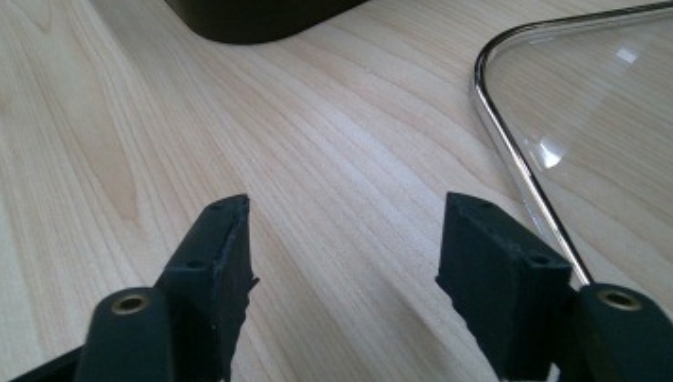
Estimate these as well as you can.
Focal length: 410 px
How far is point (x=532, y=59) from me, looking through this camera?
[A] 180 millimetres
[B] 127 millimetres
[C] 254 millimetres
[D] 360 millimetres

A

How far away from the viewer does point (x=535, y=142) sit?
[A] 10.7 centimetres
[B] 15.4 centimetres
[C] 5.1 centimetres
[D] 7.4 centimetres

B

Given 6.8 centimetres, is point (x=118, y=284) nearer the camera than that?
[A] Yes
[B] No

B

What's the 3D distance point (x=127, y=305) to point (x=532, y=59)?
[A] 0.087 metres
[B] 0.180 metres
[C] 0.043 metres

B

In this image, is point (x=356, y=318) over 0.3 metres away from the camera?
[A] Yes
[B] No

B

